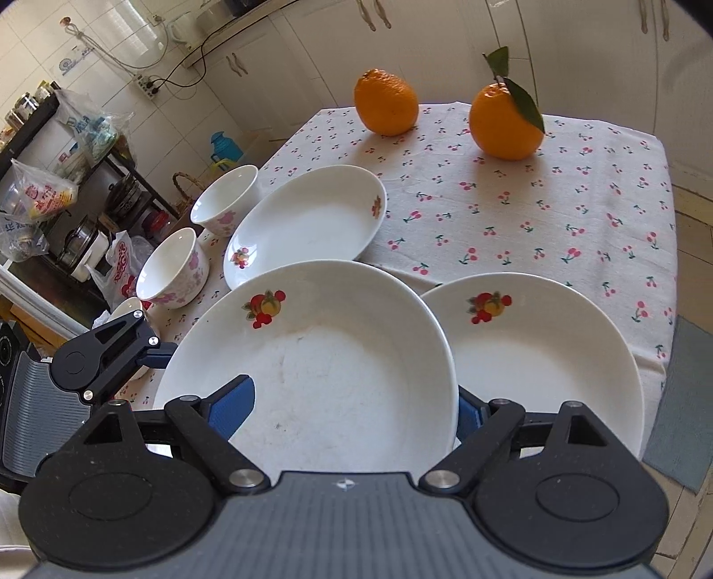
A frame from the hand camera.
Estimate the camera's range to the spot at pixel (181, 53).

Approximately 1.281 m.

Give the pixel coordinates of the cherry-print tablecloth.

(534, 214)

